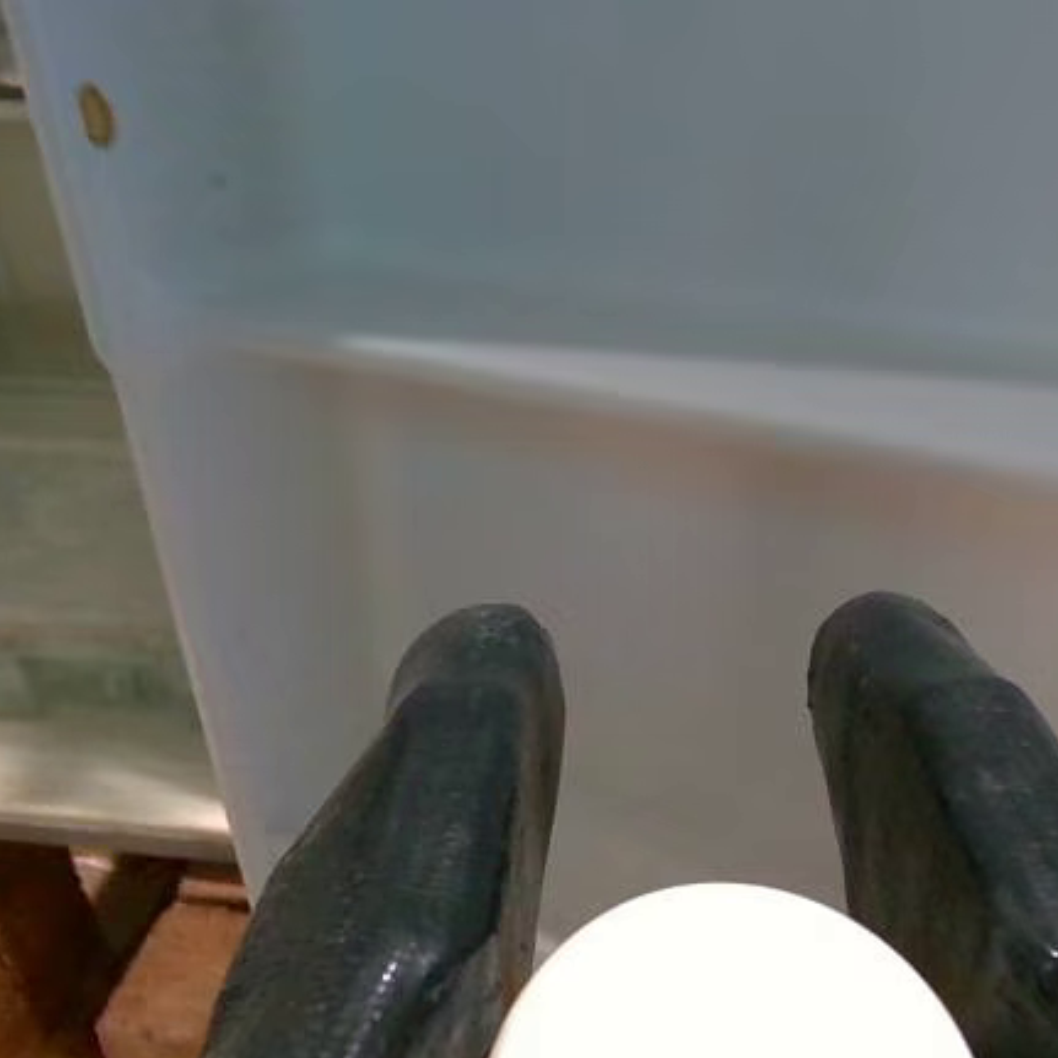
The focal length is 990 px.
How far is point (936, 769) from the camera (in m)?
0.068
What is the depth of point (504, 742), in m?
0.070
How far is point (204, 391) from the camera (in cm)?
30.2
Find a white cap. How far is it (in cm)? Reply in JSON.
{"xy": [725, 1029], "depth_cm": 5.7}
